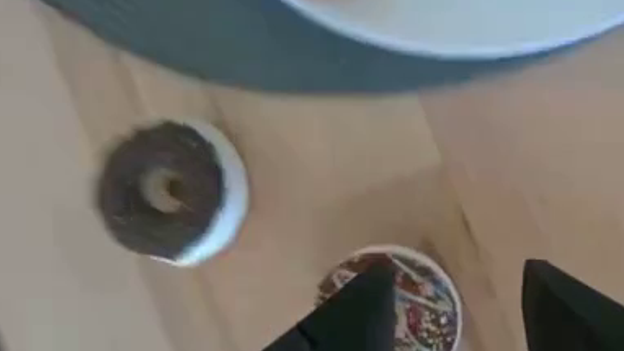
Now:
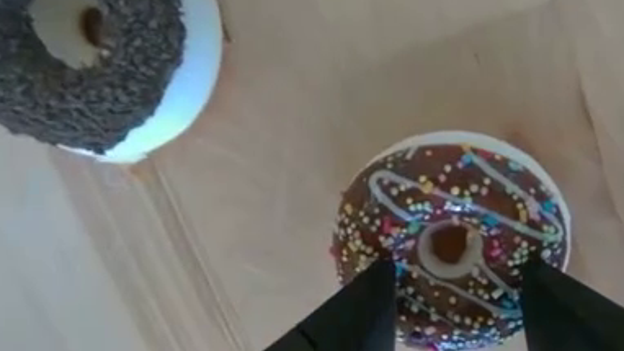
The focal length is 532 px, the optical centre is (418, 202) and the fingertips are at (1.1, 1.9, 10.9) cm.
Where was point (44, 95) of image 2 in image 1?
[147, 227]
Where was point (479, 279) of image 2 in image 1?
[403, 339]
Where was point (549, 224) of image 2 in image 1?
[441, 299]
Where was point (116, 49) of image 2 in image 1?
[187, 202]
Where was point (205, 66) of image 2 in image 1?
[235, 208]
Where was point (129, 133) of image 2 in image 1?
[190, 248]
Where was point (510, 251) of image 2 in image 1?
[420, 319]
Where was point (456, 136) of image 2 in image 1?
[383, 247]
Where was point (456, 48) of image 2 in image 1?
[382, 194]
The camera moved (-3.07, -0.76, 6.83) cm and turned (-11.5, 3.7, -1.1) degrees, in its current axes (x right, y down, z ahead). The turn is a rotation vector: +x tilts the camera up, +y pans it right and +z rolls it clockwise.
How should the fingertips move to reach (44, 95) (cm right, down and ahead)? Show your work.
Match in image 1: (147, 227)
Lens distortion: small
Corrected for the turn = (147, 227) rotated by (11.5, -3.7, 1.1) degrees = (99, 113)
Parallax in x = 99 - 44 = 55 px
Pixels from centre = 99 - 418 = -319 px
Depth = (focal length * move right - pixels from centre * move ahead) / parallax = (532 * (-3.07) - (-319) * 6.83) / 55 = (-1633.24 - (-2178.77)) / 55 = 545.53 / 55 = 9.9 cm
Right of the camera = (x - centre x) * depth / focal length = (44 - 418) * 9.9 / 532 = -7.0 cm
Down from the camera = (y - centre y) * depth / focal length = (95 - 202) * 9.9 / 532 = -2.0 cm
Offset = (right, down, depth) - fingertips = (-7.0, -2.0, 9.9) - (1.1, 1.9, 10.9) = (-8.1, -3.9, -1.0) cm
Between the fingers? no
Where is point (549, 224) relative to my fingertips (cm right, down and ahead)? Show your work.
Match in image 1: (441, 299)
Lens distortion: small
Corrected for the turn = (441, 299) rotated by (11.5, -3.7, 1.1) degrees = (406, 191)
Parallax in x = 406 - 549 = -143 px
Pixels from centre = 406 - 418 = -12 px
Depth = (focal length * move right - pixels from centre * move ahead) / parallax = (532 * (-3.07) - (-12) * 6.83) / (-143) = (-1633.24 - (-81.96)) / (-143) = -1551.28 / (-143) = 10.8 cm
Right of the camera = (x - centre x) * depth / focal length = (549 - 418) * 10.8 / 532 = 2.7 cm
Down from the camera = (y - centre y) * depth / focal length = (224 - 202) * 10.8 / 532 = 0.4 cm
Offset = (right, down, depth) - fingertips = (2.7, 0.4, 10.8) - (1.1, 1.9, 10.9) = (1.6, -1.5, -0.1) cm
Between the fingers? maybe
